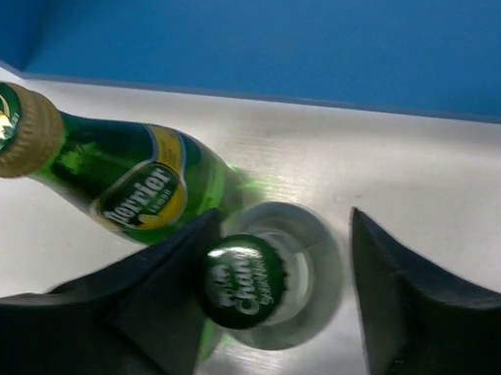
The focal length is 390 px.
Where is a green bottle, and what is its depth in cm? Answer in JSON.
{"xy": [142, 179], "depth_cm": 16.2}
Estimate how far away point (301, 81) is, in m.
0.292
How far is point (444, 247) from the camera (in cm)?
26.5
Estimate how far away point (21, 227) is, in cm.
30.2
